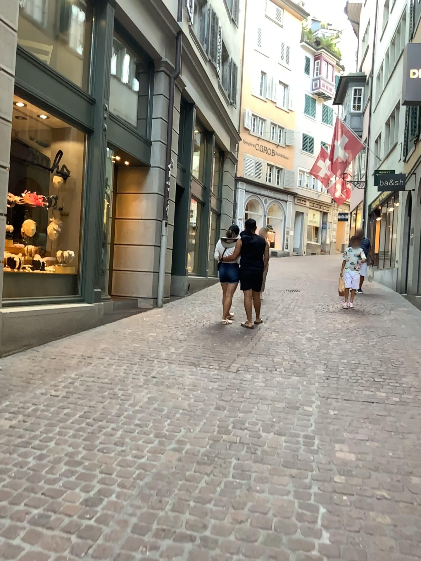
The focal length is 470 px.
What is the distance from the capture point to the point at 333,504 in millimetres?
2328

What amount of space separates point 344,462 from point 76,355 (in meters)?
2.97

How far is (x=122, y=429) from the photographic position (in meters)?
3.11

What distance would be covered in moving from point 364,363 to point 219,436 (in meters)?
2.44

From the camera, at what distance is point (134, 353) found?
4945mm

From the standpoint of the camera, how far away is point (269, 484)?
249 centimetres

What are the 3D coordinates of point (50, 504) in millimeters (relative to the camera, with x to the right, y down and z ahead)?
(-764, 1103, 2242)

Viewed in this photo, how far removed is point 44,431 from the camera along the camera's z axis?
9.92 ft

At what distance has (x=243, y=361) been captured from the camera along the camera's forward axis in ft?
15.9

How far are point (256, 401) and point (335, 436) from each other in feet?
2.54

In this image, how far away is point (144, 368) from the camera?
175 inches

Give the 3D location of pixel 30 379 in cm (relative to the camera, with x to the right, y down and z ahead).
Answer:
(-155, 91, 403)

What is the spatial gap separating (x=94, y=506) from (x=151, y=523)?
1.01 feet

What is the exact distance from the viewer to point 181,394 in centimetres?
382

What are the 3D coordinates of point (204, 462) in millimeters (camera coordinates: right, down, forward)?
(-33, 1094, 2715)

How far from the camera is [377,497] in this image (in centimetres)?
240
